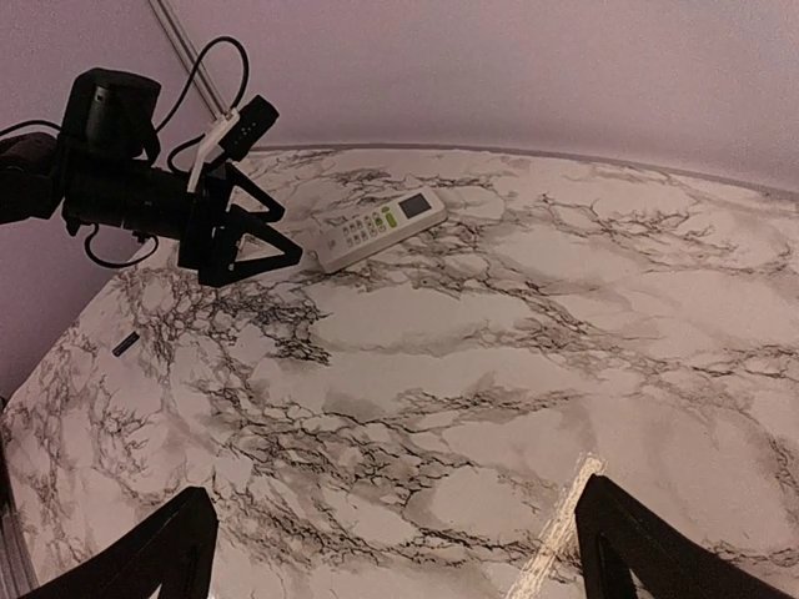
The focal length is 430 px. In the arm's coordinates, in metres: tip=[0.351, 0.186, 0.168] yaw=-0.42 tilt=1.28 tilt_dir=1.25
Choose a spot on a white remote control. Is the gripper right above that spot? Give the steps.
White remote control: pixel (381, 227)
Going straight down, the gripper lands at: (487, 582)
Gap right in the image ≈ -0.057 m
Gap up in the image ≈ 0.326 m
Image right, in the arm's axes = (cos(yaw), sin(yaw)) = (cos(-0.42), sin(-0.42)) = (0.913, -0.408)
Image up, in the arm's axes = (-sin(yaw), cos(yaw)) = (0.408, 0.913)
Move = gap right · image right + gap up · image up = -0.057 · (0.913, -0.408) + 0.326 · (0.408, 0.913) = (0.081, 0.321) m
Target = tip + move = (0.351, 0.186) + (0.081, 0.321) = (0.432, 0.507) m
Length of the move = √(0.081² + 0.321²) = 0.331 m
Lined up (within 0.02 m)? 0.331 ≥ 0.02, so no
